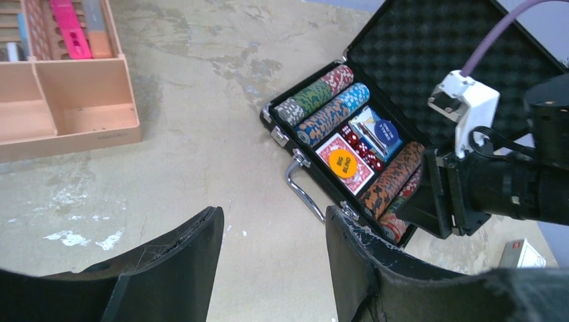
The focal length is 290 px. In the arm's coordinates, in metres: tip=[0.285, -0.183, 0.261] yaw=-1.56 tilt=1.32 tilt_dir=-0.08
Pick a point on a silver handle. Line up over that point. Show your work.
Silver handle: at (301, 162)
Where the gripper would land: (213, 269)
Gap right in the image ≈ 0.104 m
Gap up in the image ≈ 0.150 m
Image right, in the arm's axes = (cos(yaw), sin(yaw)) = (cos(-1.56), sin(-1.56)) = (0.011, -1.000)
Image up, in the arm's axes = (-sin(yaw), cos(yaw)) = (1.000, 0.011)
Move = gap right * image right + gap up * image up = 0.104 * (0.011, -1.000) + 0.150 * (1.000, 0.011) = (0.151, -0.102) m
New position = tip + move = (0.285, -0.183) + (0.151, -0.102) = (0.436, -0.285) m
Distance to move = sqrt(0.151^2 + (-0.102)^2) = 0.182 m
Lined up before moving (within 0.02 m)? 0.182 >= 0.02, so no
